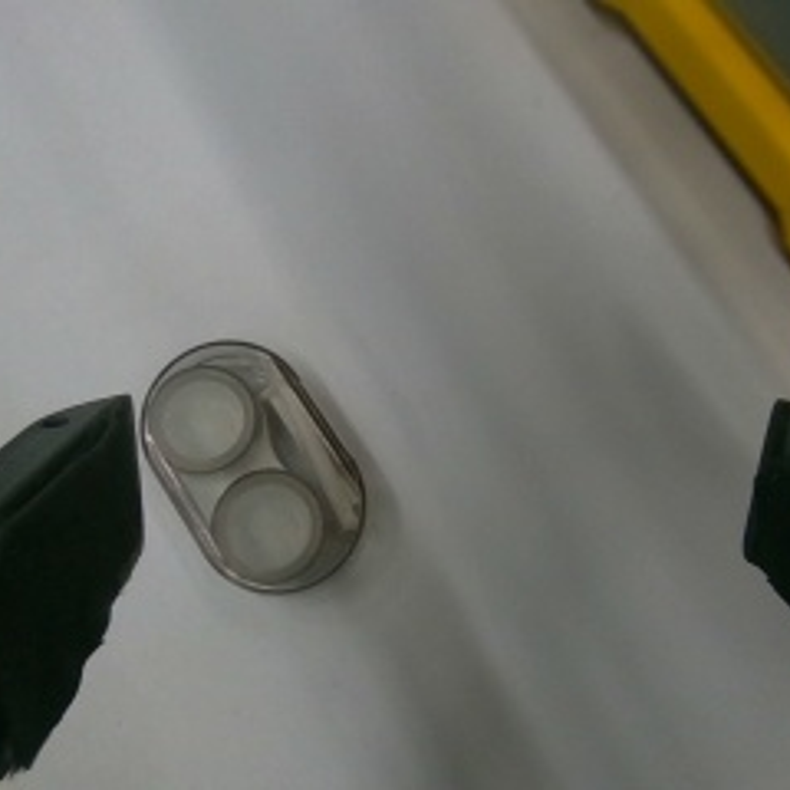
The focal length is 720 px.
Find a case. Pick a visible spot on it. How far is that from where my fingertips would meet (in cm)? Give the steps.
Where the fingertips would meet: pixel (427, 436), depth: about 11.2 cm
Case: pixel (258, 462), depth: about 16.7 cm
Forward = object depth - fingertip depth = 16.7 - 11.2 = 5.5 cm
Right of the fingertips: about -3.5 cm
Down from the fingertips: about 0.9 cm
Straight-line distance = sqrt(forward^2 + right^2 + down^2) = sqrt(5.5^2 + (-3.5)^2 + 0.9^2) = 6.6 cm
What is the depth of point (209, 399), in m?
0.170
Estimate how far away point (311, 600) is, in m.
0.177
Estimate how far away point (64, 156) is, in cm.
20.7
